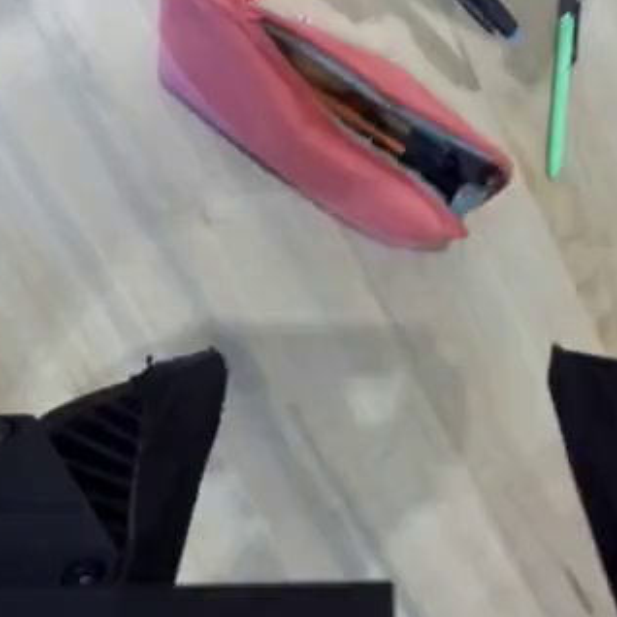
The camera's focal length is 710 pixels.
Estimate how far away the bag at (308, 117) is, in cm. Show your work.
Physical size ≈ 9.0 cm
Edge pixels: (270, 169), (360, 47)
Size in the image = √((360 − 270)² + (169 − 47)²) = 152 px
Distance = focal length × physical size ÷ size in the image = 710 × 9.0 ÷ 152 = 42.0 cm
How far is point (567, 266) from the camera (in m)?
0.521
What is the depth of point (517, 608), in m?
0.532
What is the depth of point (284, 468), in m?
0.488
